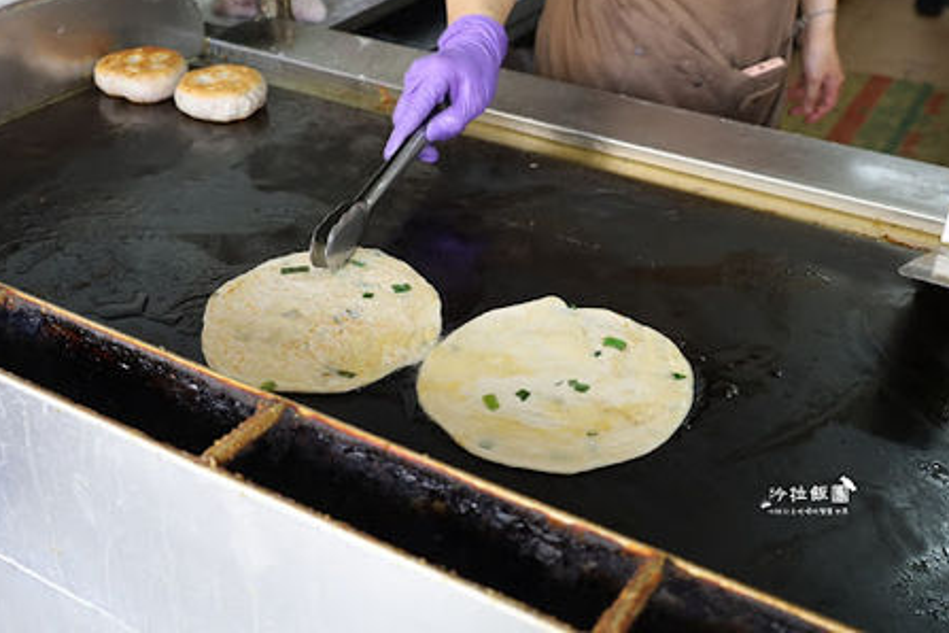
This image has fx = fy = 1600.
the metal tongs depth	4.4ft
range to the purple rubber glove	4.6ft
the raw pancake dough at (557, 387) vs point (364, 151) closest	The raw pancake dough at (557, 387)
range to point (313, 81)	5.5ft
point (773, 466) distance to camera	3.8ft
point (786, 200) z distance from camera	4.7ft
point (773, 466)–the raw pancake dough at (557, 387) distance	0.6ft
